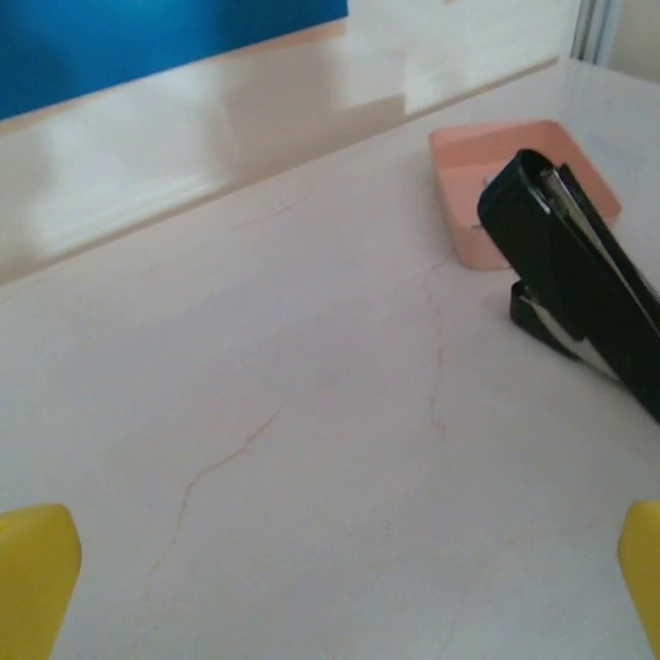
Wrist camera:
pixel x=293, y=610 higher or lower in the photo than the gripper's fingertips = lower
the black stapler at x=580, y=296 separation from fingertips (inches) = 5.2
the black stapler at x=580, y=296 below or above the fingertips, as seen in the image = above
